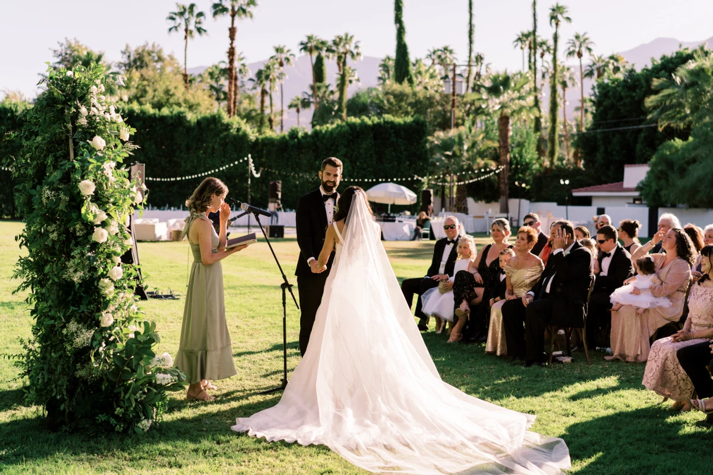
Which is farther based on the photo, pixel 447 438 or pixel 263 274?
pixel 263 274

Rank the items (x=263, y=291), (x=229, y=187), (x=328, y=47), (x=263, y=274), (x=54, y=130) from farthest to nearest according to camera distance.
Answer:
1. (x=328, y=47)
2. (x=229, y=187)
3. (x=263, y=274)
4. (x=263, y=291)
5. (x=54, y=130)

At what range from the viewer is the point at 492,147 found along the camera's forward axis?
43406mm

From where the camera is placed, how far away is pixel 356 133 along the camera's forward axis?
36219 mm

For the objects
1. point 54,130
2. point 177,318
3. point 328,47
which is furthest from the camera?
point 328,47

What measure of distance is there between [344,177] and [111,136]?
3128 centimetres

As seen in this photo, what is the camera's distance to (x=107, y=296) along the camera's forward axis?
4.42 metres

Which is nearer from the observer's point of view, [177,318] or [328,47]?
[177,318]

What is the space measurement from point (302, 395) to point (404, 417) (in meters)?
0.87

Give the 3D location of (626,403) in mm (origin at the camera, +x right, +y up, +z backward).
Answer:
(2304, -1417, -5523)

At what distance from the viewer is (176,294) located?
37.5 ft

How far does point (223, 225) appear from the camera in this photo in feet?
18.3

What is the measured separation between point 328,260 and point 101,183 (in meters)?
2.44

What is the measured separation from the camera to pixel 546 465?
159 inches

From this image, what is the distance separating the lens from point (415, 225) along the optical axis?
29234 mm

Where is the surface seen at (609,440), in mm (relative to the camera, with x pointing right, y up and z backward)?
(1786, -1438, -4574)

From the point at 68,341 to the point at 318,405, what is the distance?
179 centimetres

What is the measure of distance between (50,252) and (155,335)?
91cm

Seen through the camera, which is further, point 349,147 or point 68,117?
point 349,147

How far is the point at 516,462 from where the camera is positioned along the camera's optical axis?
406 cm

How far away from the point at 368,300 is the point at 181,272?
33.1 ft

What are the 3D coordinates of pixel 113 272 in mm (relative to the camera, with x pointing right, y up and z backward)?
(-1642, -239, -4379)

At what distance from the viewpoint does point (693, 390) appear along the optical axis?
508 cm
